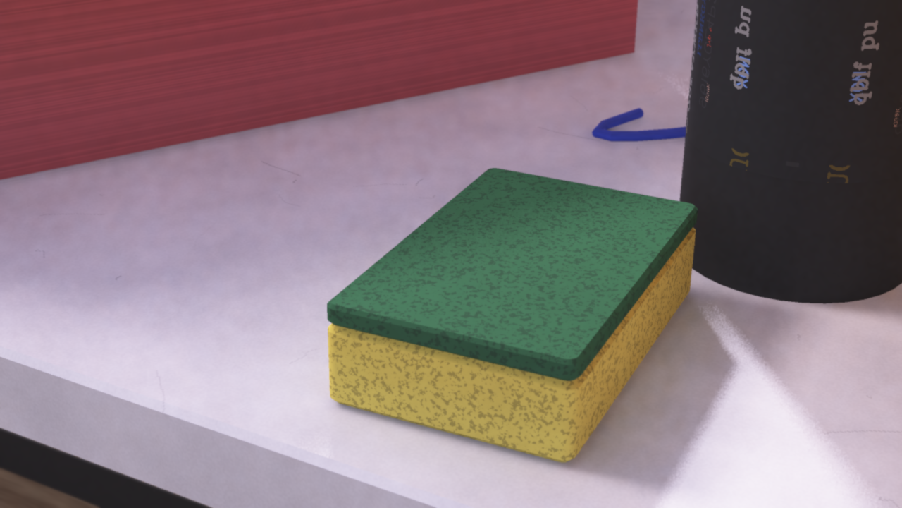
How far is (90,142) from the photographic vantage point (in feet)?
1.686

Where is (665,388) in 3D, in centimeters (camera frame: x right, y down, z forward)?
(5.9, 3.7, 37.3)

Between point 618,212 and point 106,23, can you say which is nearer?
point 618,212

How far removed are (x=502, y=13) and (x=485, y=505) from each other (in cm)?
32.2

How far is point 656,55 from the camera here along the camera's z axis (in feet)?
2.134

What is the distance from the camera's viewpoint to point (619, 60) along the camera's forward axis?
0.643 metres

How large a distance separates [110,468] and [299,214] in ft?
0.417

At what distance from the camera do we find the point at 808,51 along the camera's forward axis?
387 mm

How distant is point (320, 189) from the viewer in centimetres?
49.7

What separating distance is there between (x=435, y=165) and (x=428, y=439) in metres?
0.189

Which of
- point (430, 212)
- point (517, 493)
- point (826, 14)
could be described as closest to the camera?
point (517, 493)

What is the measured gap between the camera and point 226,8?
52.5 cm

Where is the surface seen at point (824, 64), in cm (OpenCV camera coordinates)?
(10.6, -5.4, 38.8)

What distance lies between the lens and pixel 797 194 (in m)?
0.405

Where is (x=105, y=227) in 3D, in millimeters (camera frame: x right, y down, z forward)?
(-118, -9, 465)

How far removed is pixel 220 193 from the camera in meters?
0.492

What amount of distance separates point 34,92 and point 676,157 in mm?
242

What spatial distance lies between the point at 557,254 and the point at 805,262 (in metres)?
0.086

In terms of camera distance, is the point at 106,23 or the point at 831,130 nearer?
the point at 831,130

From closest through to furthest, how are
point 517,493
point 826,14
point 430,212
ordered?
point 517,493, point 826,14, point 430,212

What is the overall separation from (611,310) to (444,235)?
0.062 metres

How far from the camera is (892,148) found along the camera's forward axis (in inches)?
15.81
